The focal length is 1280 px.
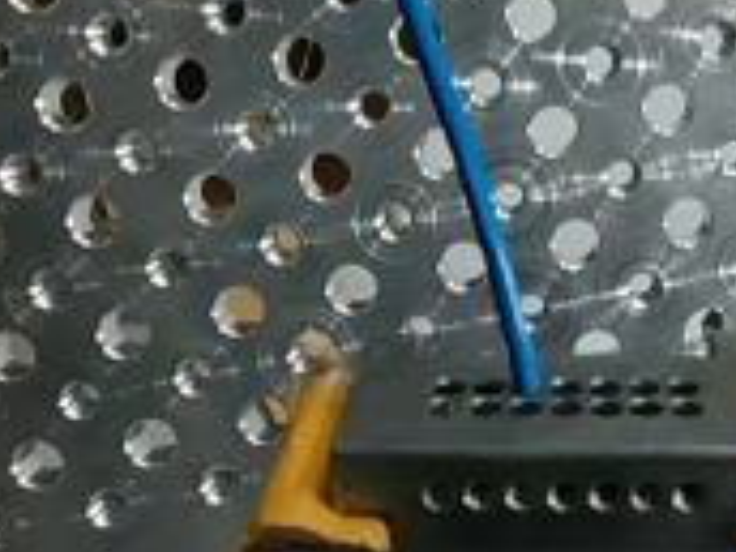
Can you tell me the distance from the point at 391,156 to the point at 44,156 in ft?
0.19

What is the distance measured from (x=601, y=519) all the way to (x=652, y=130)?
119 millimetres

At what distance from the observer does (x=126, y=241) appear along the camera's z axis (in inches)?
8.97

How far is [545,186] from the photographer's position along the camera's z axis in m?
0.22

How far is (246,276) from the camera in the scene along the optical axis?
0.23 meters

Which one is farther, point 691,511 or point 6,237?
point 6,237

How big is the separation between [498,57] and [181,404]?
0.08 meters

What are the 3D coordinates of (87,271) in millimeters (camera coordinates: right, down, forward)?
(-47, -1, 229)

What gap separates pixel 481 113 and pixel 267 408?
0.06 m

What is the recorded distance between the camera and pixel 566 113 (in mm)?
216

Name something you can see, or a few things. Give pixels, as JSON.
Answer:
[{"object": "blue cable", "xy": [434, 66]}, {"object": "grey connector", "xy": [566, 417]}]

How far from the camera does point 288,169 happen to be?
0.731 feet

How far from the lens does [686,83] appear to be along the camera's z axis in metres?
0.21

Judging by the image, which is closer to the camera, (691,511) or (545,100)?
(691,511)

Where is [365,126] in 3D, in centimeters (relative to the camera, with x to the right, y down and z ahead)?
(0.0, -2.5, 22.0)

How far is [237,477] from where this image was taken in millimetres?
233

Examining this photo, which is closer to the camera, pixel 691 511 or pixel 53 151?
pixel 691 511

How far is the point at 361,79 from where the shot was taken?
21.9 centimetres
